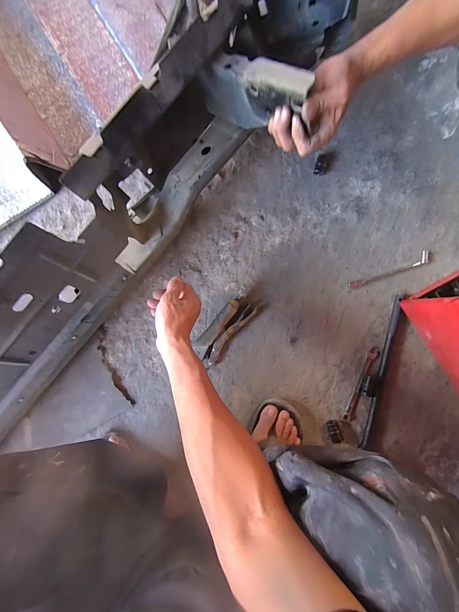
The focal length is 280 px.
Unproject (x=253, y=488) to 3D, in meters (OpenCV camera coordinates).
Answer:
(0.024, 0.185, 0.287)

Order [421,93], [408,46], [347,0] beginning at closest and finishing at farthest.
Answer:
1. [408,46]
2. [347,0]
3. [421,93]

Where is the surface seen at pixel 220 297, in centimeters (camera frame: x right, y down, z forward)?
(-2.1, -1.9, 62.4)

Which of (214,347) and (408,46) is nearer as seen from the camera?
(408,46)

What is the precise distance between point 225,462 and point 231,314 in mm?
331

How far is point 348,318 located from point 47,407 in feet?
2.246

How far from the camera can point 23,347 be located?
0.491m

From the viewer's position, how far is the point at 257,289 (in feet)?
2.019

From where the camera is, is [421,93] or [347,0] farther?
[421,93]

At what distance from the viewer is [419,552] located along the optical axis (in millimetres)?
194

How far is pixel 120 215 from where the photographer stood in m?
0.546

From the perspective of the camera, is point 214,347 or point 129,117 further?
point 214,347

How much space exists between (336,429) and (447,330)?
276mm

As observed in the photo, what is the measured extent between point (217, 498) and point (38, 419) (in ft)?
1.758

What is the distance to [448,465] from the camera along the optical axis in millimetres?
569

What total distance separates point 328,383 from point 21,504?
520 mm

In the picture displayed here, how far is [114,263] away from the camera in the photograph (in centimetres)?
50.9

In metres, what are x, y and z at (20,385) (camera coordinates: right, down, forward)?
(-0.391, 0.148, 0.529)

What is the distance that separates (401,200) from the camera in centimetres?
59.6

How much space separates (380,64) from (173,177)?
0.367 metres

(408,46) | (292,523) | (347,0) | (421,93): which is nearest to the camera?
(292,523)

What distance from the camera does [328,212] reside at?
2.019ft

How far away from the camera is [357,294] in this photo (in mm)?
597
